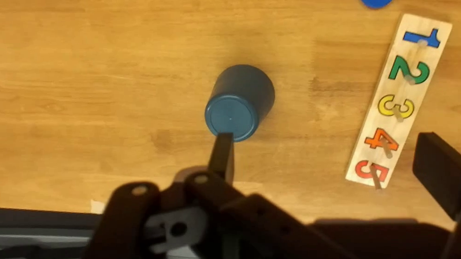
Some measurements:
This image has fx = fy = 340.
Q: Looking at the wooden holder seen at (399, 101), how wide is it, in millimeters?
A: Around 57 millimeters, I'd say.
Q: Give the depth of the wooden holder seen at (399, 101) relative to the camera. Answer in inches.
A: Roughly 15.8 inches.
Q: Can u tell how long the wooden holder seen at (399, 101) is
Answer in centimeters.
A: 21.7 centimeters, roughly.
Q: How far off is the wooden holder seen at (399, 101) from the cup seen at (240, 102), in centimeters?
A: 19.2 centimeters or so.
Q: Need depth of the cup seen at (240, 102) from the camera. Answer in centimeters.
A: 34.0 centimeters.
